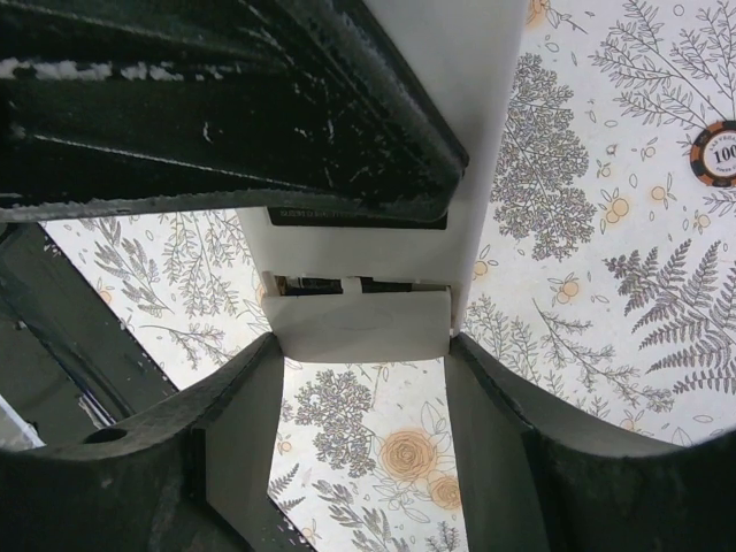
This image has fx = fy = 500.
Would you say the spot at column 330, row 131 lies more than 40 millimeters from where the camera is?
yes

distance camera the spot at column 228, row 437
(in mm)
85

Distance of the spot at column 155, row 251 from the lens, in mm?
354

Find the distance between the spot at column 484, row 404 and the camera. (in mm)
92

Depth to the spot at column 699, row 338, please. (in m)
0.325

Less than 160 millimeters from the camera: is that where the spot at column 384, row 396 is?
no

